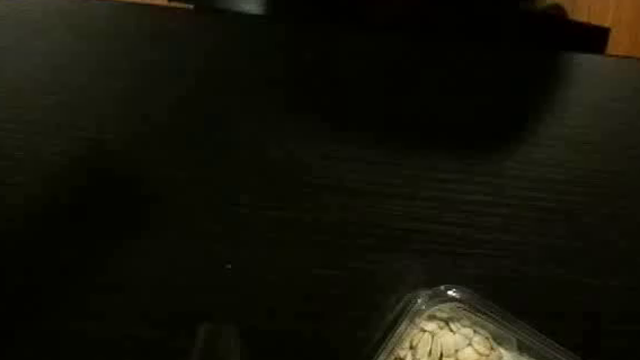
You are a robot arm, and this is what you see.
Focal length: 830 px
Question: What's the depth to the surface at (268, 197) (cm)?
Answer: The camera is 56.2 cm from the surface at (268, 197).

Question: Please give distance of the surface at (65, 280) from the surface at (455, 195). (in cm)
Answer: 27.3 cm

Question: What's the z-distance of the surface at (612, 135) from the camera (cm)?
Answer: The camera is 58.3 cm from the surface at (612, 135).

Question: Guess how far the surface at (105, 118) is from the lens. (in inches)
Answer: 21.6 in from the camera.

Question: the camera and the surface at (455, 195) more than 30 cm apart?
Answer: Yes.

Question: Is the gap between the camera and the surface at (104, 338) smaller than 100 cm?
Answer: Yes.

